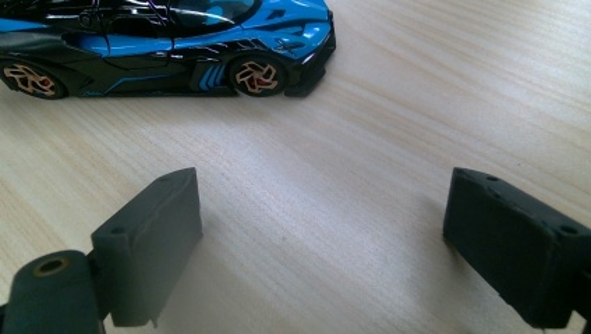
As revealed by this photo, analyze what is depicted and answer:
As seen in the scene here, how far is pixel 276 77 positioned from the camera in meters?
0.120

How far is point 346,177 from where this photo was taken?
0.364 ft

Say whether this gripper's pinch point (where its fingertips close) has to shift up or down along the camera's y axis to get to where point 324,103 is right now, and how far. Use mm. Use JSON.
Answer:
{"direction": "up", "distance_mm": 33}

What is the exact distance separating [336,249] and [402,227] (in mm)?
24

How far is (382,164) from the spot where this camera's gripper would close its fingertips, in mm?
25

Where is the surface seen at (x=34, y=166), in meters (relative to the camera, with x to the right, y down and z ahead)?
(-0.099, 0.000, 0.114)

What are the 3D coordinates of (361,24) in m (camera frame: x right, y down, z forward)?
(0.033, -0.071, 0.151)

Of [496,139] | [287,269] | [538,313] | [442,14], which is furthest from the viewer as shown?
[442,14]

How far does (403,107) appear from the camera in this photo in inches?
4.96

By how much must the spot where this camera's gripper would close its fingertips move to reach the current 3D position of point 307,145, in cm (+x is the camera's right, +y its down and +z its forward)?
(-0.4, -1.5, 0.5)

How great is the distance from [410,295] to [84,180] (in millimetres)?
120

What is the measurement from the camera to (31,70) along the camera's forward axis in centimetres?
11.1

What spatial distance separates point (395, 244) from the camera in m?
0.099

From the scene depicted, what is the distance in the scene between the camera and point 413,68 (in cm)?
13.6

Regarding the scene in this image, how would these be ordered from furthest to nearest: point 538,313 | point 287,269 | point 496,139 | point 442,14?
point 442,14 > point 496,139 > point 287,269 > point 538,313

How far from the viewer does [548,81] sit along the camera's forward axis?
0.132 metres

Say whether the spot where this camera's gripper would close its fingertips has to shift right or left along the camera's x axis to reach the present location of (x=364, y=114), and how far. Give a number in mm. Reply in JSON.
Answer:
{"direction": "right", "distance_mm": 20}

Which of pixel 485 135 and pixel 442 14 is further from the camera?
pixel 442 14

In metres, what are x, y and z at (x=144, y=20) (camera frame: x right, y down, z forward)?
(-0.055, -0.054, 0.110)

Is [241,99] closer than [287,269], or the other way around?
[287,269]

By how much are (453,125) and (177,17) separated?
11.5 centimetres

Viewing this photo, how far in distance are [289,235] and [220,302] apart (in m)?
0.029

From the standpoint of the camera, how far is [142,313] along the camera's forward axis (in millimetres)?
62

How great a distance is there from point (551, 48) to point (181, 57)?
6.52 inches

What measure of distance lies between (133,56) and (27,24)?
0.038m

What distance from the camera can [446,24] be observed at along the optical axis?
15.0 centimetres
